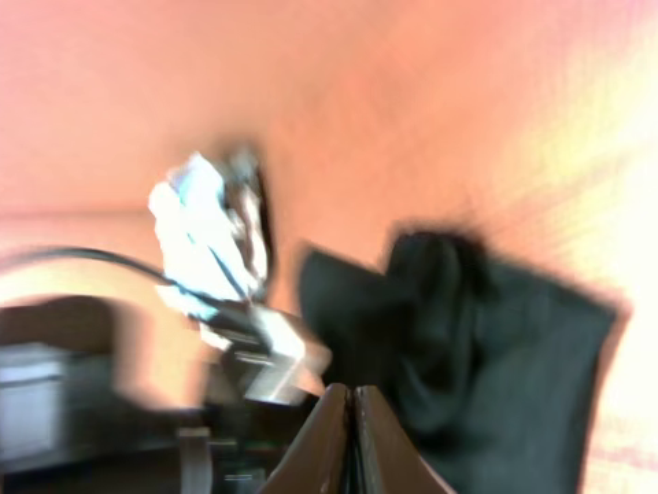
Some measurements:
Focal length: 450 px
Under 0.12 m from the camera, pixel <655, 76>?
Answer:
nope
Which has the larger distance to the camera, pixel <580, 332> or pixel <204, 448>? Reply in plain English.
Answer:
Between pixel <580, 332> and pixel <204, 448>, the greater distance from the camera belongs to pixel <580, 332>.
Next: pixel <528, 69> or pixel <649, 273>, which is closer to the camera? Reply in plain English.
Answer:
Between pixel <528, 69> and pixel <649, 273>, the one more in the foreground is pixel <649, 273>.
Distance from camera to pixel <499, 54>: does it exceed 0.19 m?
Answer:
yep
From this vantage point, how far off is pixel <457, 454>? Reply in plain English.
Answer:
Pixel <457, 454> sits 0.365 m from the camera.
